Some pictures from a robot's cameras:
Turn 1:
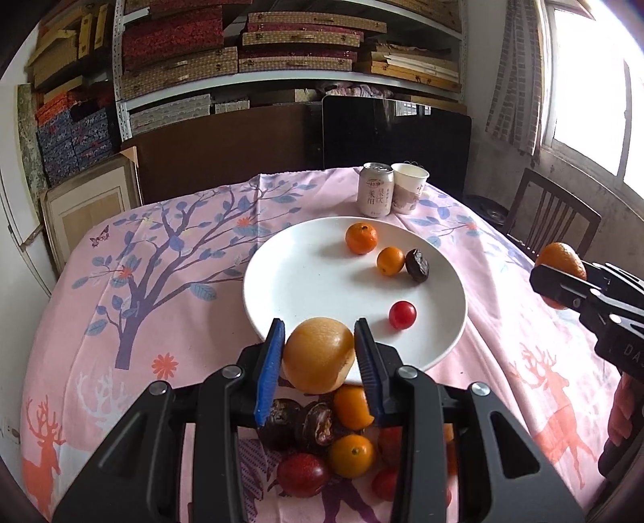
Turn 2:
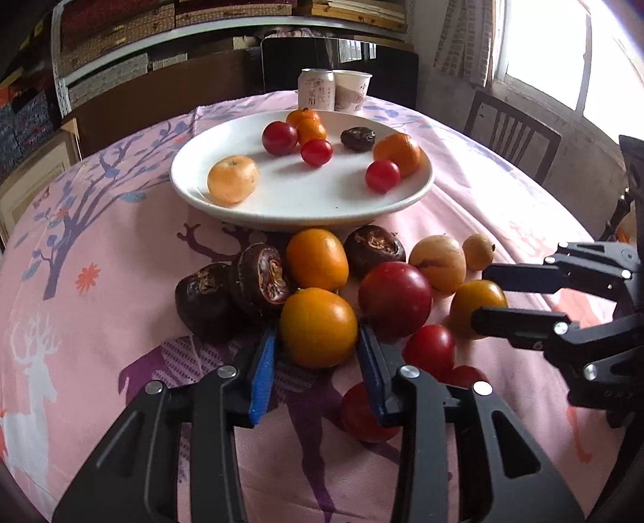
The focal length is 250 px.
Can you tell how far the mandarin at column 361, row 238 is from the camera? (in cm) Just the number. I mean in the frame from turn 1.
32.7
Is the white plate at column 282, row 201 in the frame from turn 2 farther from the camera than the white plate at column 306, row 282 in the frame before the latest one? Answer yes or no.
no
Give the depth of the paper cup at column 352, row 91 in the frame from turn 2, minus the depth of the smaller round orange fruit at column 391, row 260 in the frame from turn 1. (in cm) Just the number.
5.6
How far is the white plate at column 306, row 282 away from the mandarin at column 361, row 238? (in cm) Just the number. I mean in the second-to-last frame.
9.4
